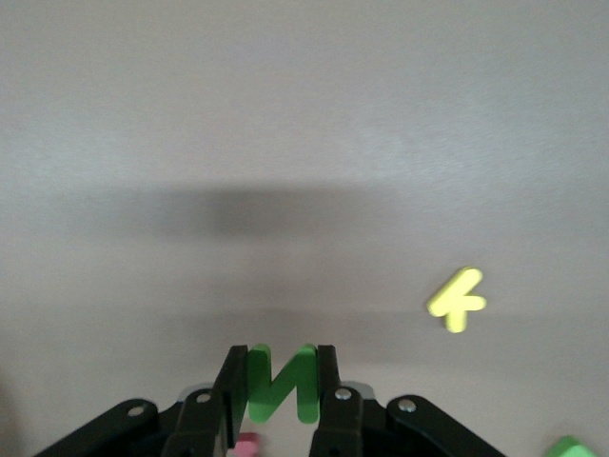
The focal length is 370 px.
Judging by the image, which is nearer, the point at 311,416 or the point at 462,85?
the point at 311,416

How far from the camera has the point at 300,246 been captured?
214mm

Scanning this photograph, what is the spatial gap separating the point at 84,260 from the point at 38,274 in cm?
3.4

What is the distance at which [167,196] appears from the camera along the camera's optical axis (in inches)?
8.61

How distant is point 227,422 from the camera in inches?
4.82

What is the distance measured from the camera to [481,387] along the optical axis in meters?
0.213

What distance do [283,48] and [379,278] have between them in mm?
139

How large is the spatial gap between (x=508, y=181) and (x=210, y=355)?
0.658 ft

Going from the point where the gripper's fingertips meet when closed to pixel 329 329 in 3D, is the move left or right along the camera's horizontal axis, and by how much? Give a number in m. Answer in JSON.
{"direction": "right", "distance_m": 0.025}

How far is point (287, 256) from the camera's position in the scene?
0.707ft

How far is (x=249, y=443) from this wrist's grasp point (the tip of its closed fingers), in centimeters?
9.7

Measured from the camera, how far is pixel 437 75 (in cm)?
19.5

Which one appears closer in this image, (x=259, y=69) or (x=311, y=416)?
(x=311, y=416)

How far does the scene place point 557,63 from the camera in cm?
18.8

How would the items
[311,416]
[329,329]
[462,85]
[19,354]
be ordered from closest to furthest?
[311,416], [462,85], [329,329], [19,354]

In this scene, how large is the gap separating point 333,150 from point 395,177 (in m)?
0.037

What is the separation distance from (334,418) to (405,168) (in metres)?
0.141

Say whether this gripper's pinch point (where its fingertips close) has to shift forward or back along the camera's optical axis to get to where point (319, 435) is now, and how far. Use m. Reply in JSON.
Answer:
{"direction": "back", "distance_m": 0.073}

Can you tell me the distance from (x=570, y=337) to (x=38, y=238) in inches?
12.73

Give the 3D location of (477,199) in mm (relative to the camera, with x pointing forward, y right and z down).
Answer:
(201, 93, -17)

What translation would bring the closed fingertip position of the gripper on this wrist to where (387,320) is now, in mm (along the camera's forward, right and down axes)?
(50, 58, -7)

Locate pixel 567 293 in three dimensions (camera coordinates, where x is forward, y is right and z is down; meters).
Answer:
(0.201, 0.144, 0.035)

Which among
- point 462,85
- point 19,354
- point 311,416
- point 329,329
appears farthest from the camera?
point 19,354

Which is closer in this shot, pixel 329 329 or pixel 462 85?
pixel 462 85

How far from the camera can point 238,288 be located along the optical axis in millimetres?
221

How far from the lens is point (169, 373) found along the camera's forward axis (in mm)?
232

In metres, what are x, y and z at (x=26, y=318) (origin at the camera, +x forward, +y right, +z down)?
(0.239, -0.184, 0.058)
